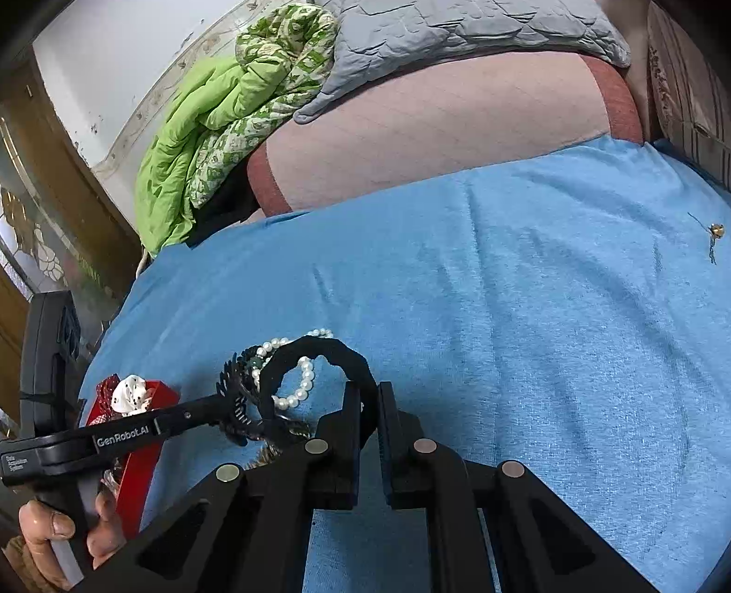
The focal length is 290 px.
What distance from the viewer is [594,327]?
150 millimetres

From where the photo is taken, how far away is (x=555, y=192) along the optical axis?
0.26m

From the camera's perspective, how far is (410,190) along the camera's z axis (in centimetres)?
39.9

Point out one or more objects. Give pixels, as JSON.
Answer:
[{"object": "small earring", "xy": [715, 232]}, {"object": "black hair tie", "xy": [322, 362]}]

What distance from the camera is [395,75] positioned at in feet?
1.23

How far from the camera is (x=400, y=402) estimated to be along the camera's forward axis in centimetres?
18.2

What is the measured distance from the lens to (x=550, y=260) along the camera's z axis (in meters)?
0.20

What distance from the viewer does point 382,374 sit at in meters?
0.20

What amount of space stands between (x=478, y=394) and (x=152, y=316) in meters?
0.62

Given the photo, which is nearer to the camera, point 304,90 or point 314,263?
point 314,263

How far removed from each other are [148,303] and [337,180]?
0.52 m

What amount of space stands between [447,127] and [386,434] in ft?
1.47

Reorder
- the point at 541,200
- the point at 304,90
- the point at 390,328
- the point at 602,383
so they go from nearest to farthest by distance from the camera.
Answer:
the point at 602,383 → the point at 390,328 → the point at 541,200 → the point at 304,90

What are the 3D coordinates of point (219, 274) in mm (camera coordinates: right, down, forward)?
(-262, -43, 467)

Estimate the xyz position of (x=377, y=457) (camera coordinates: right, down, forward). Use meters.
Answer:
(0.008, 0.100, 0.159)

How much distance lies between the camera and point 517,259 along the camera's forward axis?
0.22 metres

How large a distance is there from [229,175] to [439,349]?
604 millimetres

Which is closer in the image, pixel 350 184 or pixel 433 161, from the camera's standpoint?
pixel 433 161
